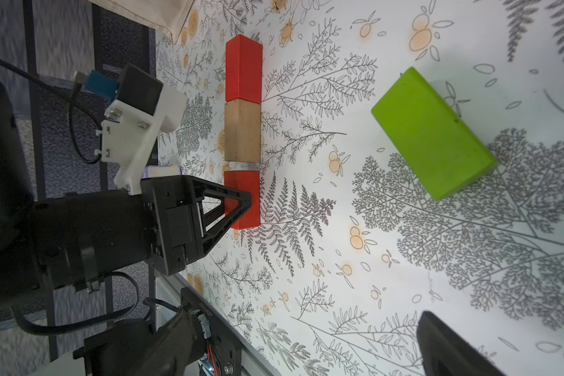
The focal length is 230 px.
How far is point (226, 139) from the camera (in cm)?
25.8
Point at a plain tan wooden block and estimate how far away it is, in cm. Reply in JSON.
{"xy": [243, 111], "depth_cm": 24.5}
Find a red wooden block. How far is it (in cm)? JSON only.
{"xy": [243, 49], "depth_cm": 23.8}
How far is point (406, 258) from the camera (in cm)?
15.7
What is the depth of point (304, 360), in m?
0.229
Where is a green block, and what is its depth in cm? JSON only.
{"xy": [444, 153], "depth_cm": 11.4}
